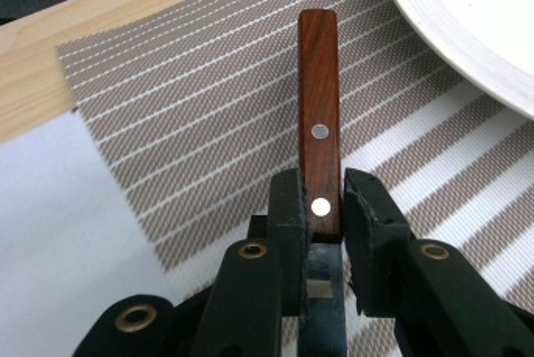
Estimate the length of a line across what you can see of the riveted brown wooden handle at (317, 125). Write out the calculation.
Actual size ≈ 1.2 cm
Opposite edges: (299, 126), (337, 125)
Size in pixels = sqrt((337 - 299)^2 + (126 - 125)^2) = 38 px
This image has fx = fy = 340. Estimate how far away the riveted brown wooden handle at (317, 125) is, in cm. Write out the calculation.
Depth = focal length * actual size / size in pixels = 340 * 1.2 / 38 = 10.7 cm
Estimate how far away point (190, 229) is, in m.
0.132
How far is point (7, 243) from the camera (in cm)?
12.7
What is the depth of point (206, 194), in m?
0.138
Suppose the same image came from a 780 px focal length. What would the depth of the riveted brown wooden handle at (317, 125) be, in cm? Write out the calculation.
Depth = focal length * actual size / size in pixels = 780 * 1.2 / 38 = 24.6 cm
